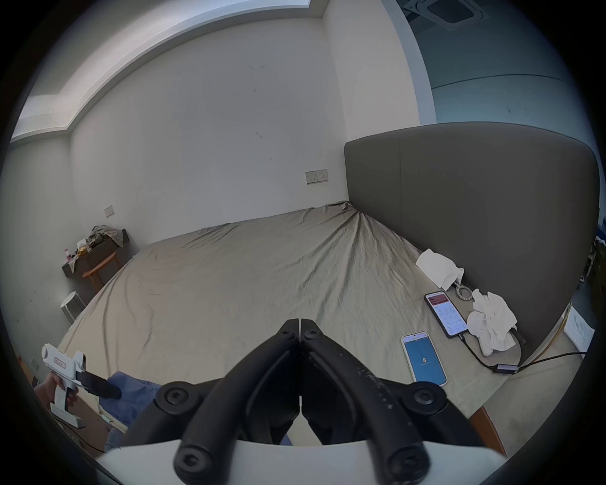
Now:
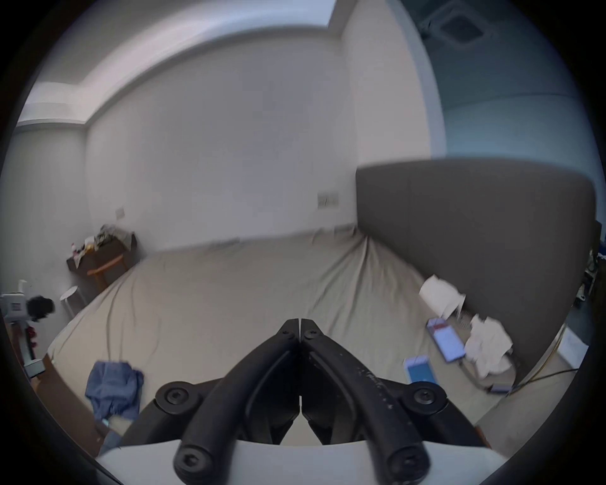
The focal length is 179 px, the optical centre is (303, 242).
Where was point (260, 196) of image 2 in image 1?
[247, 177]
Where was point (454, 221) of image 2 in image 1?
[448, 188]
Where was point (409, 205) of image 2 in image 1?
[400, 175]
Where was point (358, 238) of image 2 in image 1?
[350, 213]
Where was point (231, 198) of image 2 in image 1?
[218, 183]
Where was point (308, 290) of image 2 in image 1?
[299, 267]
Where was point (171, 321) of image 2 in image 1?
[163, 311]
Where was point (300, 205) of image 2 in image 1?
[289, 184]
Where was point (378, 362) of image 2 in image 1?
[374, 339]
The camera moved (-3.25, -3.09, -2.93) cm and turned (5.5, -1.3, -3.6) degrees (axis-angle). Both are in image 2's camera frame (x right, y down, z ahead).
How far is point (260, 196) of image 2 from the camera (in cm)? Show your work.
Match in image 1: (247, 177)
Lens distortion: small
Corrected for the turn = (247, 177) rotated by (-5.5, 1.3, 3.6) degrees = (257, 193)
Parallax in x = 257 - 260 = -3 px, too small to triangulate
Depth ≈ 139.1 cm
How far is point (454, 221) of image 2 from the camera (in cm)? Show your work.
Match in image 1: (448, 188)
Lens distortion: too large to triangulate
Depth ≈ 46.6 cm
